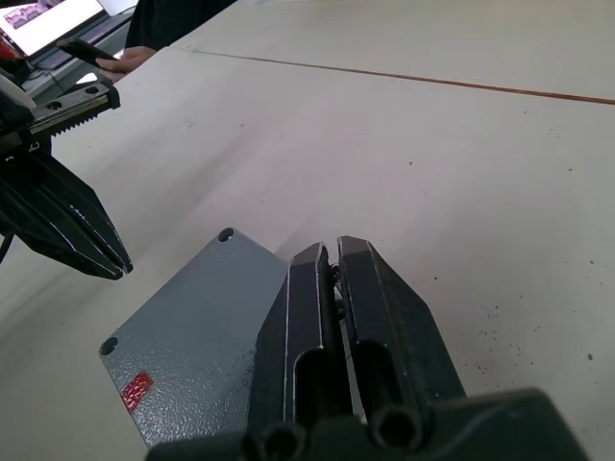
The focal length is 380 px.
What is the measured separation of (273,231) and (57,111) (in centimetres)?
12.2

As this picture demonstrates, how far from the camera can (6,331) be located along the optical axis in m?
0.24

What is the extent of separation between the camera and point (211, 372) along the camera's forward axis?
0.358 ft

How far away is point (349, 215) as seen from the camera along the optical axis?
8.41 inches

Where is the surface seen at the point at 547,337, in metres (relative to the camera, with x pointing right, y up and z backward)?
(0.092, -0.042, -0.143)

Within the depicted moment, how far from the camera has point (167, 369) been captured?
114 mm

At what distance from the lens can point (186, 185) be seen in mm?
283

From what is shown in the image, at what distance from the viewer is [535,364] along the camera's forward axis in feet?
0.45

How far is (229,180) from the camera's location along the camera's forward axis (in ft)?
0.90

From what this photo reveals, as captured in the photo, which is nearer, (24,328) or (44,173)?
(44,173)

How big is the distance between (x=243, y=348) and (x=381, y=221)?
4.58 inches

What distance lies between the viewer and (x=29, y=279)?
0.28 metres

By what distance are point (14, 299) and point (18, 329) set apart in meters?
0.03

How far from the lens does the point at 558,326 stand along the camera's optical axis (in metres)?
0.14

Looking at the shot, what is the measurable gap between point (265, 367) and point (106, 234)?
0.372ft

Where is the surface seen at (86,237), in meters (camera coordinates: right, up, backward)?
(-0.086, -0.004, -0.144)

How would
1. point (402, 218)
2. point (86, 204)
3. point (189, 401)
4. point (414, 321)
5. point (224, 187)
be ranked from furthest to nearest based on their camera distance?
point (224, 187) > point (402, 218) > point (86, 204) > point (189, 401) > point (414, 321)

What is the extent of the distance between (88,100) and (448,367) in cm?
20.3

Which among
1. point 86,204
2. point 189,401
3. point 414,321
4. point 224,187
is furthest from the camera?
point 224,187

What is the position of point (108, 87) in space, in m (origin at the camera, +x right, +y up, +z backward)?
(-0.106, 0.074, -0.196)

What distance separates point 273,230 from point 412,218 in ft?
0.26

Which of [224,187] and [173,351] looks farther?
[224,187]

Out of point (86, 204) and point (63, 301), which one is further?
point (63, 301)
